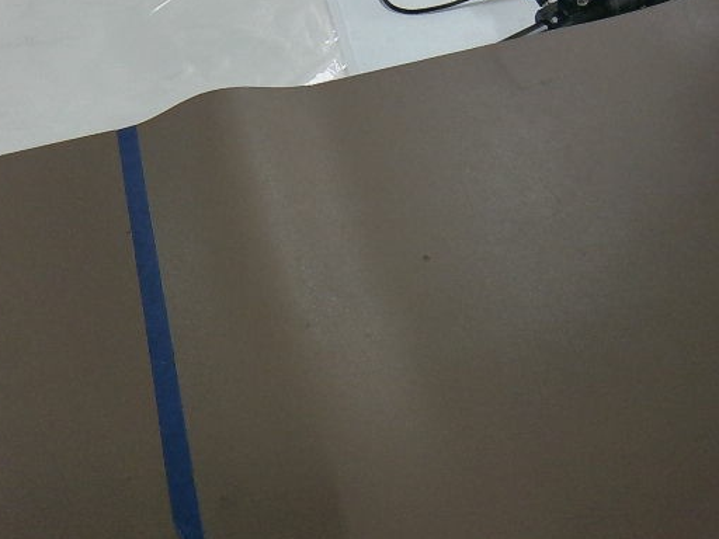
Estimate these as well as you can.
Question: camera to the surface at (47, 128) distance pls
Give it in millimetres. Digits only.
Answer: 465

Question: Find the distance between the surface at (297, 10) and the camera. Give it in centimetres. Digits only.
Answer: 52.2

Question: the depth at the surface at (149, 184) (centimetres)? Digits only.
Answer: 31.6

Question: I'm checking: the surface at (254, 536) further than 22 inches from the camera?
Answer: no

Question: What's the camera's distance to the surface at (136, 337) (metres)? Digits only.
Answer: 0.279

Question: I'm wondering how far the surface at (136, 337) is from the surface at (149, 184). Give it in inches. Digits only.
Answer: 3.1

